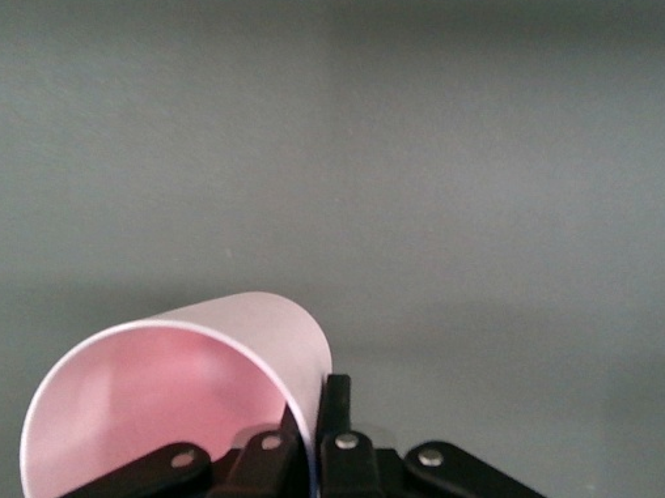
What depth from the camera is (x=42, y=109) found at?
13.61 inches

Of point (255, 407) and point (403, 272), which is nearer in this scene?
point (255, 407)

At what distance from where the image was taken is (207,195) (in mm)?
348

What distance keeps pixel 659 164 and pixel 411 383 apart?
0.746 feet

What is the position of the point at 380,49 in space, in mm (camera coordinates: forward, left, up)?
(333, -32, 134)

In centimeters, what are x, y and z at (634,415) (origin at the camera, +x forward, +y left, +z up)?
(35.6, -21.5, -11.8)

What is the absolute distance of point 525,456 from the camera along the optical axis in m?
0.362

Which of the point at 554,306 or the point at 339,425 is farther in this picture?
the point at 554,306

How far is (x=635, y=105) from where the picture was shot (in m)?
0.332

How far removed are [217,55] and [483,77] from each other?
0.179 m

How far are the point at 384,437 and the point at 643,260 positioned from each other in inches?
8.61

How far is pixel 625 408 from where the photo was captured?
35.6 cm

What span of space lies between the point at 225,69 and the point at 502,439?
0.322m

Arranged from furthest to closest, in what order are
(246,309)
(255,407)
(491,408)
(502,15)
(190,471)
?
(491,408)
(502,15)
(255,407)
(246,309)
(190,471)

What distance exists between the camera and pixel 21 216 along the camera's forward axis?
355 mm

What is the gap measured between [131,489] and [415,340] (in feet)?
0.885

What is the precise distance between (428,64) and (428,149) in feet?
0.186

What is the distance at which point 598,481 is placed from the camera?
36.3cm

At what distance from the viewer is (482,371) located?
0.356 meters

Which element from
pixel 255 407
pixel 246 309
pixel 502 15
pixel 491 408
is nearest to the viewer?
pixel 246 309

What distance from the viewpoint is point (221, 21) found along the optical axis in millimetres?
335

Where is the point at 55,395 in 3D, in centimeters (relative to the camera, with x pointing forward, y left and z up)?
(15.8, 8.5, -4.5)
